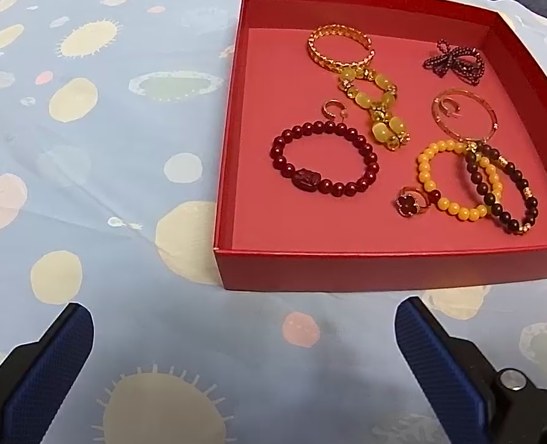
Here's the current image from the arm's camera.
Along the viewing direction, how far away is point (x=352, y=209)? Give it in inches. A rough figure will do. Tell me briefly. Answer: Point (x=352, y=209) sits about 9 inches away.
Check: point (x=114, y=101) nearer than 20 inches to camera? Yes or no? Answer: Yes
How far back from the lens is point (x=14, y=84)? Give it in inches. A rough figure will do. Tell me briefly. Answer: That's 11 inches.
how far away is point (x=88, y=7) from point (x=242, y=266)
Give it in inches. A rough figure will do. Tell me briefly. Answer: Around 14 inches.
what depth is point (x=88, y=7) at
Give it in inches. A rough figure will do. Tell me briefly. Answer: That's 13 inches.
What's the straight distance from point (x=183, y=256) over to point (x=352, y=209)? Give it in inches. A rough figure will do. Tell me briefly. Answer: 4 inches or so.
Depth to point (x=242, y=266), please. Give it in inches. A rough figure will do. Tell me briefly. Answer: Looks like 6 inches.
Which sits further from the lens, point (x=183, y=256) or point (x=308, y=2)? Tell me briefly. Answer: It would be point (x=308, y=2).
